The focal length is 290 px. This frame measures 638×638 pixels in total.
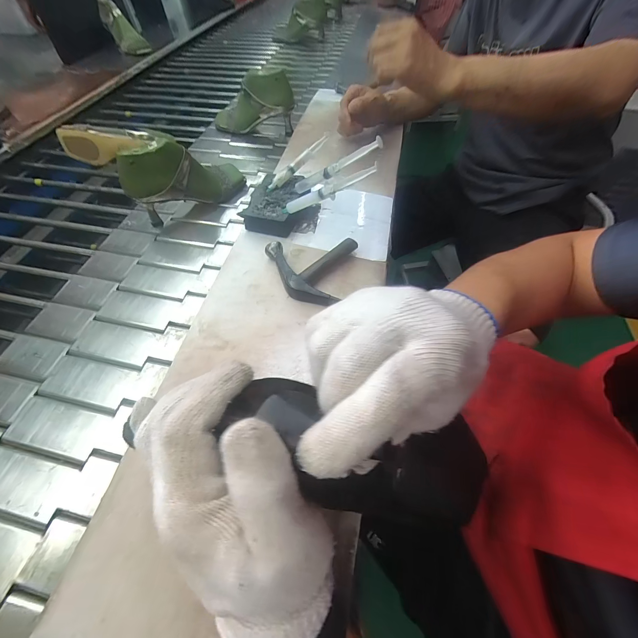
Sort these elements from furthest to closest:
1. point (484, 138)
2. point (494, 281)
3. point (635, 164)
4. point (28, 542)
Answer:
1. point (635, 164)
2. point (484, 138)
3. point (28, 542)
4. point (494, 281)

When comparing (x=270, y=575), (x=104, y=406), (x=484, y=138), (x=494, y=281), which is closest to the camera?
(x=270, y=575)

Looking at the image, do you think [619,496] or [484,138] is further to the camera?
[484,138]

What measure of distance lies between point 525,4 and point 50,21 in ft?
6.57

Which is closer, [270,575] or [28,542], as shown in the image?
[270,575]

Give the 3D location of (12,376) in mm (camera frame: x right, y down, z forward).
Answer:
(-440, 82, 412)

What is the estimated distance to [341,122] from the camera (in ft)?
2.05

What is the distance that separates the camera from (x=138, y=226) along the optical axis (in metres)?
0.60

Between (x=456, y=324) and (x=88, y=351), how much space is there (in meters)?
0.51

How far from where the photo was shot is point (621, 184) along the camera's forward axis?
1048 mm

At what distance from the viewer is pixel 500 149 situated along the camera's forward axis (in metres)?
0.71

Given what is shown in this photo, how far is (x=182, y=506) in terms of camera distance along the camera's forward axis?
132 millimetres

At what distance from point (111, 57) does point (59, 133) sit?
85.5cm

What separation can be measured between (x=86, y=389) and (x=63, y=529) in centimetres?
16.3

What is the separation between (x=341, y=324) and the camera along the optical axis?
6.49 inches

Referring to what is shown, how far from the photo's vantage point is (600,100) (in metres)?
0.44

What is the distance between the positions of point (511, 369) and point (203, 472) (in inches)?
19.17

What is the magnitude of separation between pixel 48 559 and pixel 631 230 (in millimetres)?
658

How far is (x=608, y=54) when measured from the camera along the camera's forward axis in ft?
1.35

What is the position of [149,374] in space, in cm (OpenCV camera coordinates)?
(-24.1, 7.9, 40.8)

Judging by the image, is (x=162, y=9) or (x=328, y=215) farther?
(x=162, y=9)

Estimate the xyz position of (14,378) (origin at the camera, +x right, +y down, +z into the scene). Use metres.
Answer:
(-0.434, 0.084, 0.410)

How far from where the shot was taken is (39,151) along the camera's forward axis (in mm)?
768
